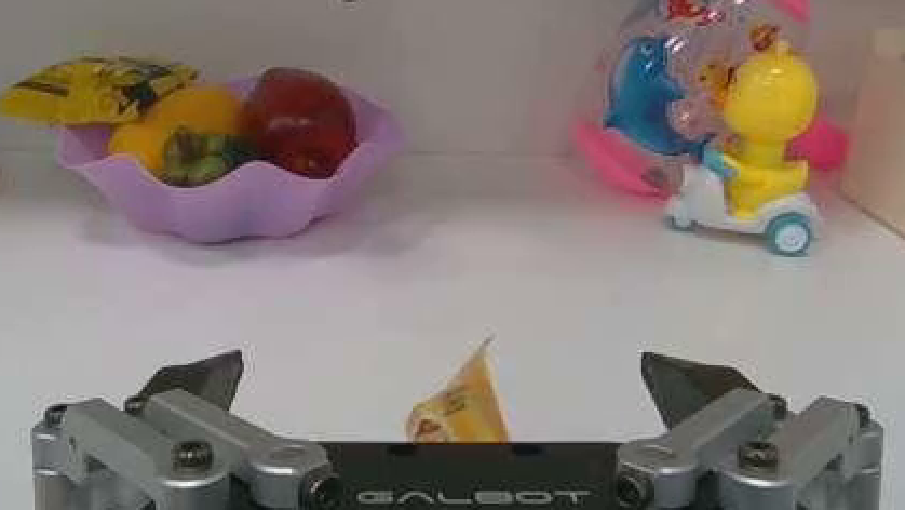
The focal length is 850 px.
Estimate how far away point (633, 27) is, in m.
0.566
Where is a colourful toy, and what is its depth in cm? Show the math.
Location: (746, 189)
Endpoints: (739, 229), (786, 45)
Apparent span = √((786 - 739)² + (229 - 45)²) = 190 px
Real span ≈ 11.4 cm
Depth = focal length × real span / apparent span = 850 × 11.4 / 190 = 51.0 cm
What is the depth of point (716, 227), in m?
0.545
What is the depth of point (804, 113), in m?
0.489
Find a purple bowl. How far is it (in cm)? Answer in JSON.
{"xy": [262, 199], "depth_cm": 46.2}
